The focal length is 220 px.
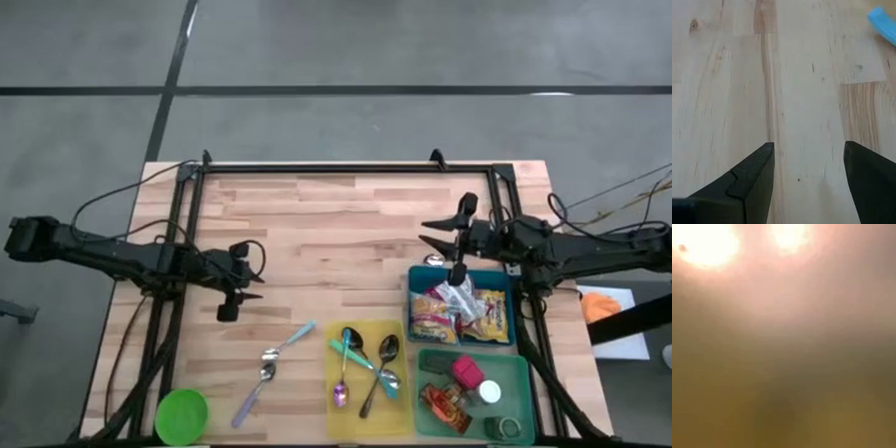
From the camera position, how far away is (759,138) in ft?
0.549

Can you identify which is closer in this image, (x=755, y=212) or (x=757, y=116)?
(x=755, y=212)

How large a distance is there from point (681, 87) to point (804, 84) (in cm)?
10.4

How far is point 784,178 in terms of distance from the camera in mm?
153

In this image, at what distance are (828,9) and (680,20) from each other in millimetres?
150

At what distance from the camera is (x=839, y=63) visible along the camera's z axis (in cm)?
19.2

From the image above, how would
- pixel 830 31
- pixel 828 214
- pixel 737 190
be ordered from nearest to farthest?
pixel 737 190 < pixel 828 214 < pixel 830 31

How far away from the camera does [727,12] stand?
230mm

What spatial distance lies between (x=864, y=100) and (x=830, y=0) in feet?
0.389

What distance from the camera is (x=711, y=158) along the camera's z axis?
164 millimetres

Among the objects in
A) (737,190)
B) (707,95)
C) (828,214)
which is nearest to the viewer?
(737,190)

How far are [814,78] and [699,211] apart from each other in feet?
0.526

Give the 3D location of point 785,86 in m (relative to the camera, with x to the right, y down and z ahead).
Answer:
(0.001, -0.021, 0.185)

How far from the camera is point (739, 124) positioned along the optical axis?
0.174 metres

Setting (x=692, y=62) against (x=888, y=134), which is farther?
(x=692, y=62)

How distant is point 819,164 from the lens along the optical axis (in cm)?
15.6

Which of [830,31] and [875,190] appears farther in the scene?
[830,31]

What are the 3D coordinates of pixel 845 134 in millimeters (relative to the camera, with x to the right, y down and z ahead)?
(46, 17, 164)

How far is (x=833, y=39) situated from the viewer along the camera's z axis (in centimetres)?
20.4

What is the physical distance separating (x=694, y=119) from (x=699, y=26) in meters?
0.102

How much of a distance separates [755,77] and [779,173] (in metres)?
0.083

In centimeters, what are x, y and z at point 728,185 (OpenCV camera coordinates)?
(-1.6, 2.1, 6.5)

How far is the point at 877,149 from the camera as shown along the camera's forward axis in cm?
15.7
